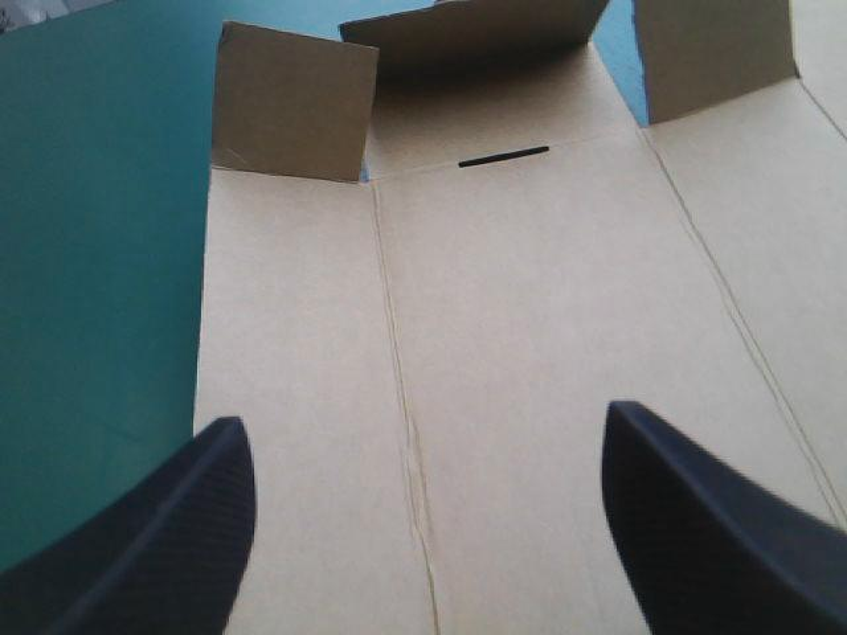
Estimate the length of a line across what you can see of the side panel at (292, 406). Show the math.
Actual size: about 10.3 cm
Endpoints: (198, 420), (396, 392)
Apparent size = sqrt((396 - 198)^2 + (420 - 392)^2) = 200 px
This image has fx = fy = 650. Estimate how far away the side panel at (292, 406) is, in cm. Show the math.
Depth = focal length * actual size / apparent size = 650 * 10.3 / 200 = 33.5 cm
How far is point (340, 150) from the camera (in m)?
0.413
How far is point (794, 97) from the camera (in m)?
0.427
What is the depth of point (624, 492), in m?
0.108
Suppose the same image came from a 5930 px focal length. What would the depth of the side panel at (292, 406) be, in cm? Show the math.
Depth = focal length * actual size / apparent size = 5930 * 10.3 / 200 = 305.4 cm
